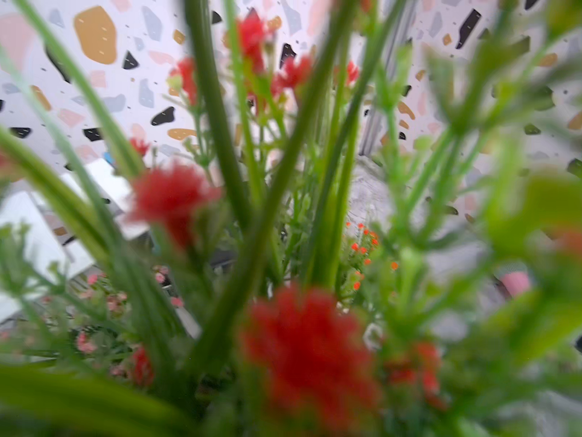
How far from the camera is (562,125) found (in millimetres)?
462

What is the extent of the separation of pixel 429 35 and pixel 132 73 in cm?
61.2

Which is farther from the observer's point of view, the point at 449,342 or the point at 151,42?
the point at 151,42

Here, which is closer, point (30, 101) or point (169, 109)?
point (30, 101)

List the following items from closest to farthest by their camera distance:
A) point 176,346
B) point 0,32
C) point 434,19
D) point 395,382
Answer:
point 176,346, point 395,382, point 0,32, point 434,19

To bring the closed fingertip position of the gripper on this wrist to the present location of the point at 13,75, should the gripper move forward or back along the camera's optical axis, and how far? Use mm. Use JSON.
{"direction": "forward", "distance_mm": 225}

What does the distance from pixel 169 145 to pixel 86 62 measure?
165 millimetres

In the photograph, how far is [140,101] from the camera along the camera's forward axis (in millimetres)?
417

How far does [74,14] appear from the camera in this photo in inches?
12.73

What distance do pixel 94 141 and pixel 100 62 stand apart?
0.12 m

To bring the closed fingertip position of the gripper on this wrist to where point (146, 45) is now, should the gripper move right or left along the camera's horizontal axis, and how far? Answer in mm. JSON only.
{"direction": "left", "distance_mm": 225}

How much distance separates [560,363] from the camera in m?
0.06

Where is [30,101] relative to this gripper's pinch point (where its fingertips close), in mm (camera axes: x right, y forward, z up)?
(-372, 238, 212)

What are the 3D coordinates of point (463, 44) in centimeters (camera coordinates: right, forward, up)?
(34.7, 53.4, 32.9)

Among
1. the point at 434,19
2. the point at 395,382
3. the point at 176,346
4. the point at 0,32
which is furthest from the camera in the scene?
the point at 434,19

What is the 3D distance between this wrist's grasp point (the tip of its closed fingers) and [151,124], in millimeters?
486

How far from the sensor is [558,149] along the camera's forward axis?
475 millimetres

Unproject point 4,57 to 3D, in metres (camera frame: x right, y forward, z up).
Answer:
(-0.386, 0.308, 0.204)

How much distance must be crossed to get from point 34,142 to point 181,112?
23.3 centimetres

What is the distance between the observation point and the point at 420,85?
622 mm

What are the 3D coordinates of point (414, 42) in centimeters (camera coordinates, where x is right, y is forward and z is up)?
(28.2, 60.2, 38.1)

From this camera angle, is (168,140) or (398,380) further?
(168,140)

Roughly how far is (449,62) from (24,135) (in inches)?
31.58

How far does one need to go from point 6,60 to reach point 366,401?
533mm

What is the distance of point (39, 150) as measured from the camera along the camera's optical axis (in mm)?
369

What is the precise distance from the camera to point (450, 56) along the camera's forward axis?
1.824 ft

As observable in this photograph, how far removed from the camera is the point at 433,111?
62.1cm
